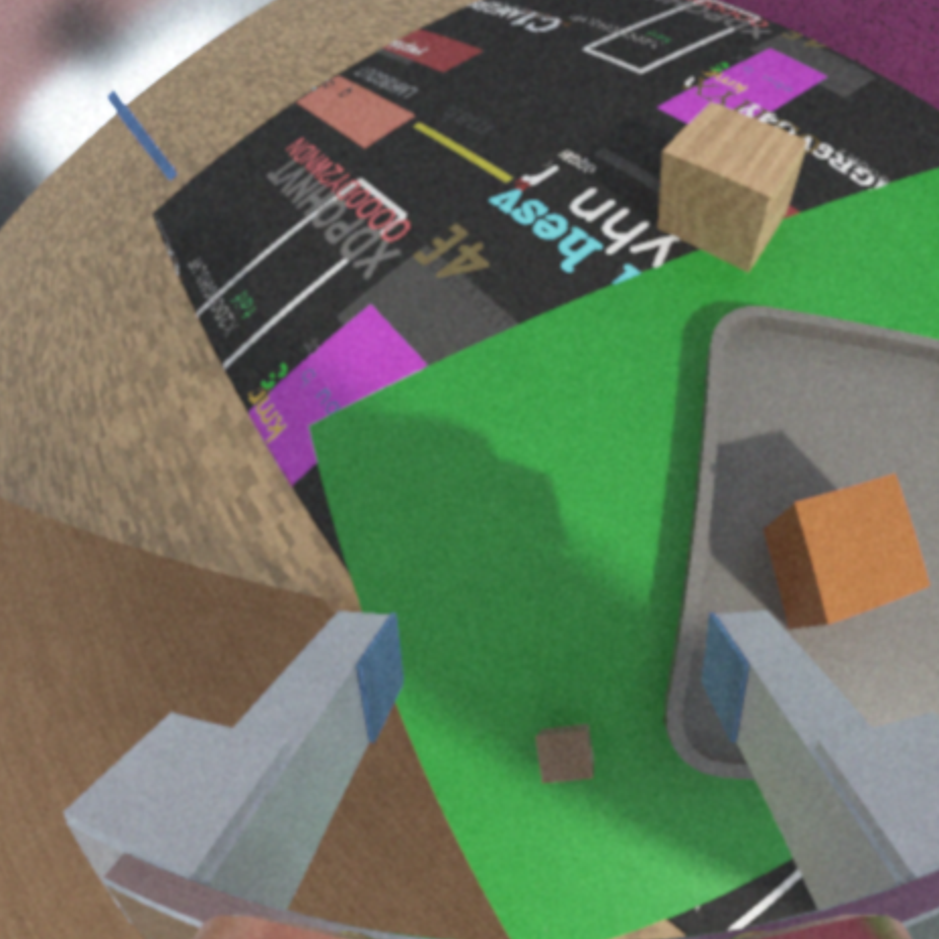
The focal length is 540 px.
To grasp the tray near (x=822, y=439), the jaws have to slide right.
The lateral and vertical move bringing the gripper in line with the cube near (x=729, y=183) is 76 mm right and 151 mm up.
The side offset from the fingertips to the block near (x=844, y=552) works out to 93 mm right.
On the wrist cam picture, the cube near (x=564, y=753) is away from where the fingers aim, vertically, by 59 mm down.
